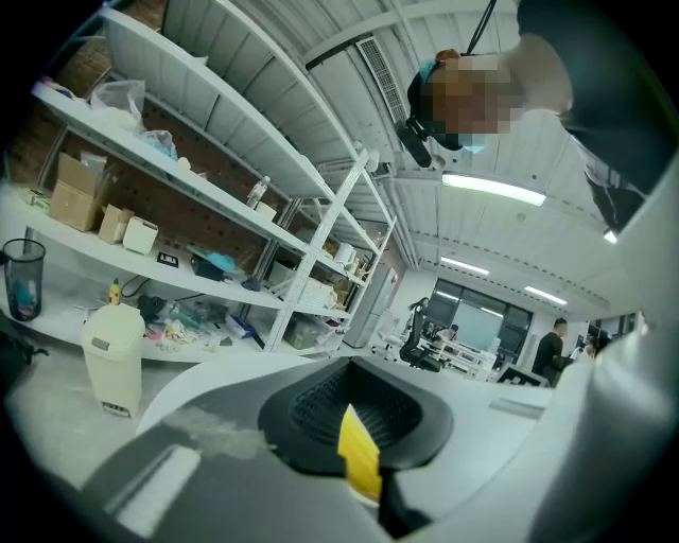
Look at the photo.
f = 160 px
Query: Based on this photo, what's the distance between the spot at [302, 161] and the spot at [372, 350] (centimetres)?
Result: 297.3 centimetres
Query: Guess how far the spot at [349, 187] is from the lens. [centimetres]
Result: 117.9 centimetres
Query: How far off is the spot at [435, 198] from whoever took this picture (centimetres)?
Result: 237.1 centimetres
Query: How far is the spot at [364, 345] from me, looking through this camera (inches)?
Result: 110.6 inches
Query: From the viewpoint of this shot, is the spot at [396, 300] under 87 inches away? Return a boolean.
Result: False
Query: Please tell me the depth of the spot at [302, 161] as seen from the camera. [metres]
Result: 0.806 metres
